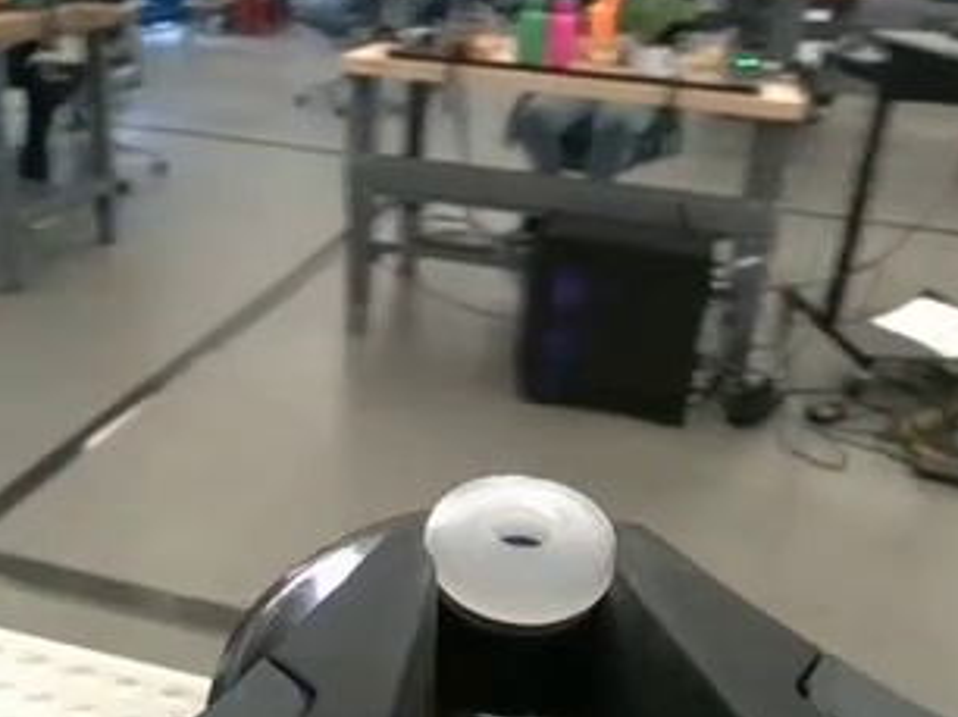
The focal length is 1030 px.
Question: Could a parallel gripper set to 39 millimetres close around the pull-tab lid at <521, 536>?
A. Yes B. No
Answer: A.

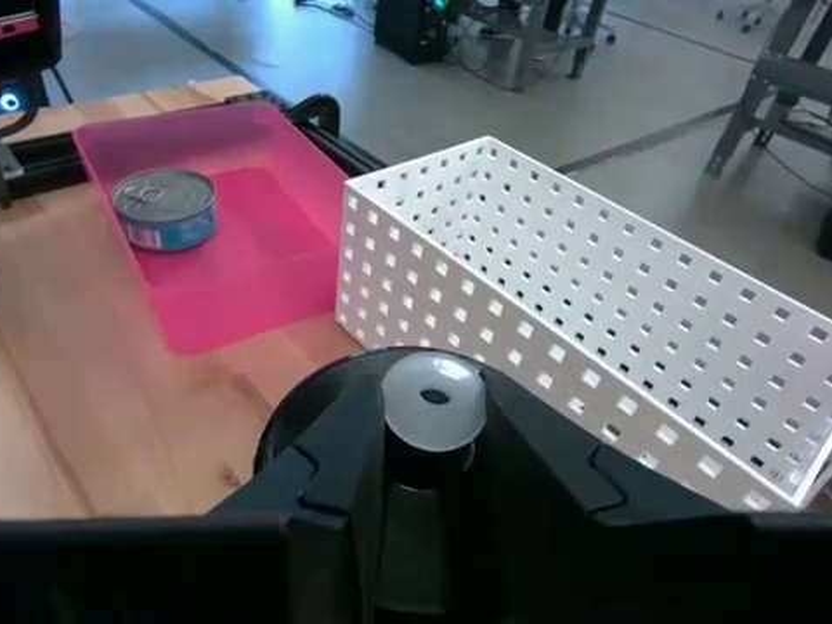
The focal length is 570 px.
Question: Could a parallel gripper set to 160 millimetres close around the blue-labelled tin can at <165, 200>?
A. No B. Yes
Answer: B.

